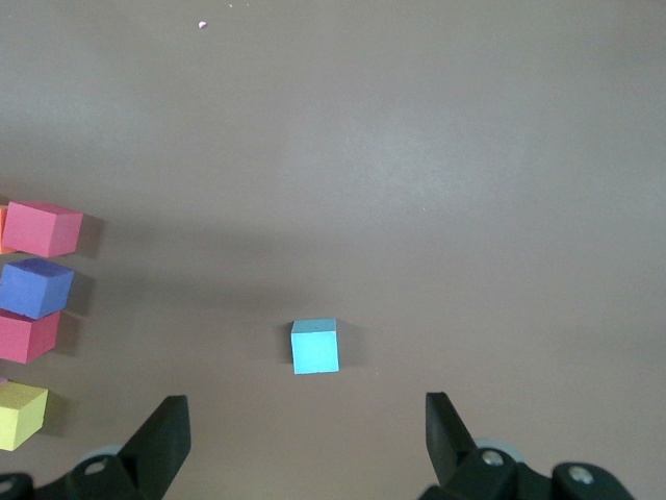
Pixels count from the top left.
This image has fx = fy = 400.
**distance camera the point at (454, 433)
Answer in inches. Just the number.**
4.6

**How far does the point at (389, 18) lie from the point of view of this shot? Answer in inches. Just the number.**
21.3

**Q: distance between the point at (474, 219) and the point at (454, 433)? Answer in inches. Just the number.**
19.8

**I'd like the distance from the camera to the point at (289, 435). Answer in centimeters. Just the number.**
62.4

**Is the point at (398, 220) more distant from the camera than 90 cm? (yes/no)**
no

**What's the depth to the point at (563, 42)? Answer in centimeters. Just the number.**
54.8

